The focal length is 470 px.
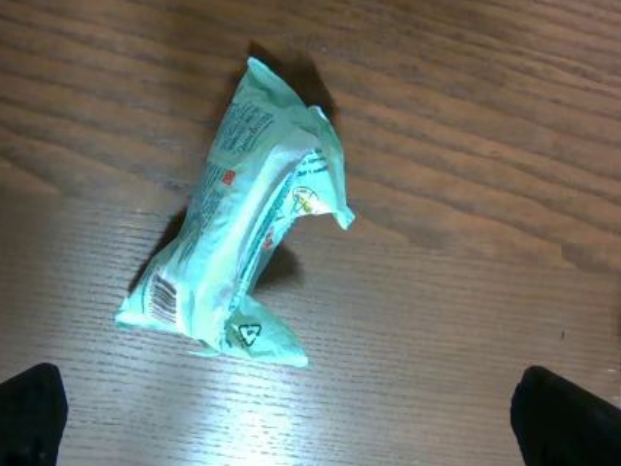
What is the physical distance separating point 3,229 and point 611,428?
0.223 meters

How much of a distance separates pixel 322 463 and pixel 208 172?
0.549ft

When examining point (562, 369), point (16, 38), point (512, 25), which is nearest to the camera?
point (16, 38)

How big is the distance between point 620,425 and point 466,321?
0.579ft

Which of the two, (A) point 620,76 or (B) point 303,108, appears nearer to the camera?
(B) point 303,108

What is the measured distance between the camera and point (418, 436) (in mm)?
256

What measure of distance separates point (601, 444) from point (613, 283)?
0.210 meters

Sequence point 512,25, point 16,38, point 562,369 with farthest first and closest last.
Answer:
1. point 562,369
2. point 512,25
3. point 16,38

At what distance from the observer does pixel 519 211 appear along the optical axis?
0.233 metres

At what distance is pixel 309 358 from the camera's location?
23.6 cm

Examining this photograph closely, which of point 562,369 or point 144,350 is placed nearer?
point 144,350

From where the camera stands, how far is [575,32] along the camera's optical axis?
21.6 centimetres

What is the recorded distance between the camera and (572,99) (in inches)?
8.81

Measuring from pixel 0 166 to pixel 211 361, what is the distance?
0.423 ft

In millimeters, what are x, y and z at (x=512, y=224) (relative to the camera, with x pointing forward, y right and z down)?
(235, 98, -4)

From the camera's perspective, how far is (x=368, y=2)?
200 mm

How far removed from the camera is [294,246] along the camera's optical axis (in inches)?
8.70

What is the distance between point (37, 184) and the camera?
0.198 metres

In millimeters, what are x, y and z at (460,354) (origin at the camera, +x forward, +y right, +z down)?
(248, 77, 63)

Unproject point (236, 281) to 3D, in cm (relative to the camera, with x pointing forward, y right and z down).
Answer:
(17.1, -2.7, 1.8)

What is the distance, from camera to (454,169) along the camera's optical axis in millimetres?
224

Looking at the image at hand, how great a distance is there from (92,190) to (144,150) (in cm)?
2.9
